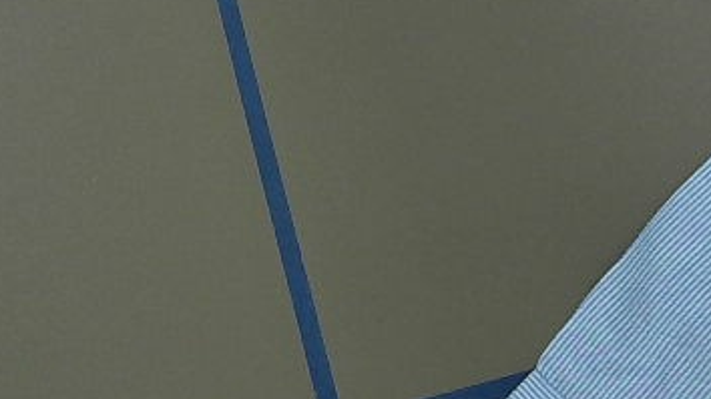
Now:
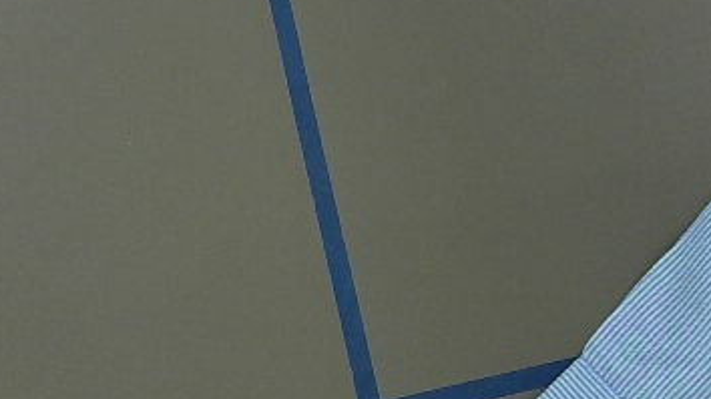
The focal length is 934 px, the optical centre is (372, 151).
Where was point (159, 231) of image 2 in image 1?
[126, 263]
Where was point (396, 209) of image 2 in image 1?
[354, 233]
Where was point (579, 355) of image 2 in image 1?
[533, 368]
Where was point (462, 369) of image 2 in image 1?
[422, 386]
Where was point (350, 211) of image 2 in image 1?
[309, 237]
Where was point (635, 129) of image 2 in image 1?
[581, 147]
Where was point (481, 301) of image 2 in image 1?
[437, 319]
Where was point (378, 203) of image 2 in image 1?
[336, 228]
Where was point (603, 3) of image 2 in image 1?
[546, 27]
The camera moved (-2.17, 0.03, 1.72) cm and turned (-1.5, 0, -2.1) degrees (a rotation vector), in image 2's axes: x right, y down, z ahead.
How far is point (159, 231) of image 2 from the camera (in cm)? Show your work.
Same point in image 1: (126, 263)
Lens distortion: small
Without the rotation = (126, 263) rotated by (1.5, 0, 2.1) degrees = (123, 229)
Parallax in x = 123 - 159 = -36 px
Pixels from centre = 123 - 372 = -249 px
Depth = (focal length · move right - pixels from centre · move ahead) / parallax = (934 · (-2.17) - (-249) · 1.72) / (-36) = (-2026.78 - (-428.28)) / (-36) = -1598.5 / (-36) = 44.4 cm
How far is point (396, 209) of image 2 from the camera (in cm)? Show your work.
Same point in image 1: (354, 233)
Lens distortion: small
Without the rotation = (354, 233) rotated by (1.5, 0, 2.1) degrees = (351, 208)
Parallax in x = 351 - 396 = -45 px
Pixels from centre = 351 - 372 = -21 px
Depth = (focal length · move right - pixels from centre · move ahead) / parallax = (934 · (-2.17) - (-21) · 1.72) / (-45) = (-2026.78 - (-36.12)) / (-45) = -1990.66 / (-45) = 44.2 cm
